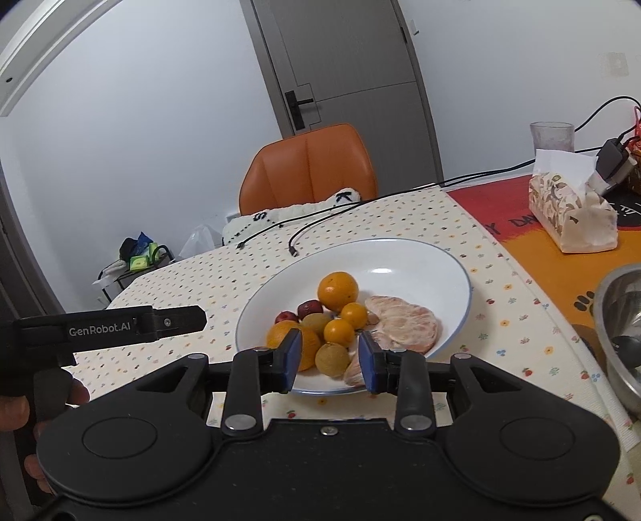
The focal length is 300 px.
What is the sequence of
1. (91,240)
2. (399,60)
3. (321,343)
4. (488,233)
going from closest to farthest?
1. (321,343)
2. (488,233)
3. (399,60)
4. (91,240)

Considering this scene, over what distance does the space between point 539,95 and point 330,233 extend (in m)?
0.793

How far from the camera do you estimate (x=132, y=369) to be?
0.300m

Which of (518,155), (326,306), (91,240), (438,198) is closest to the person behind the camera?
(326,306)

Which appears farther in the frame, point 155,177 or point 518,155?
point 155,177

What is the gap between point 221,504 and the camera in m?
0.034

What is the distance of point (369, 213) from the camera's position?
0.529 metres

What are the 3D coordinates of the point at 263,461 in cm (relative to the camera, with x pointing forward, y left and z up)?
(4.6, 1.2, -3.6)

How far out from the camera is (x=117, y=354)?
339mm

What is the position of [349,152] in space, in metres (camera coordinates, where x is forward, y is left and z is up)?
(0.823, -0.058, 0.323)

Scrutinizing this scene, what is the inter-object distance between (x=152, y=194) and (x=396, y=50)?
5.825 ft

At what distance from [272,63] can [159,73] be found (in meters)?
0.730

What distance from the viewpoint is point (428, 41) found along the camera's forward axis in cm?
115.1

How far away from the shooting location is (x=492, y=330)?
216mm

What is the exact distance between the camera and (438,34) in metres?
1.024

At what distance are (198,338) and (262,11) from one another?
180.4 centimetres

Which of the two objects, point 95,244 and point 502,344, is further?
point 95,244

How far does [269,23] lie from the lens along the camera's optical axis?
4.175 ft

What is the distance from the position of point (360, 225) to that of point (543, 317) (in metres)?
0.336

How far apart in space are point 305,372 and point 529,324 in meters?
0.188

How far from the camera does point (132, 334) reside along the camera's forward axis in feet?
0.425

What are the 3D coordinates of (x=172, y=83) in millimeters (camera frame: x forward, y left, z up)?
(1391, 963, 1105)

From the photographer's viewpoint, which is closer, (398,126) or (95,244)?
(398,126)
